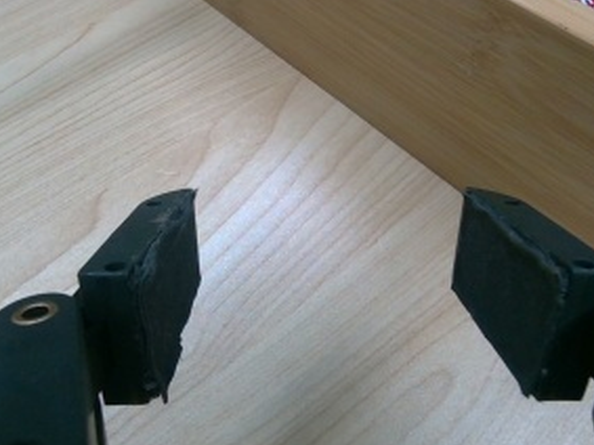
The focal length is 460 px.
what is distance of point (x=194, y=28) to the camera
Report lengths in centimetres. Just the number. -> 22.7
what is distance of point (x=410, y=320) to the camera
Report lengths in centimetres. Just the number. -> 15.0
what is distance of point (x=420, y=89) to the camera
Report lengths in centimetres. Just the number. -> 16.0
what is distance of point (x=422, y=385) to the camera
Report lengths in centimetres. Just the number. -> 13.9
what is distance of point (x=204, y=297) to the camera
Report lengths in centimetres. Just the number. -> 15.3
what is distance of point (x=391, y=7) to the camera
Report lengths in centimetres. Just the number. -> 14.9
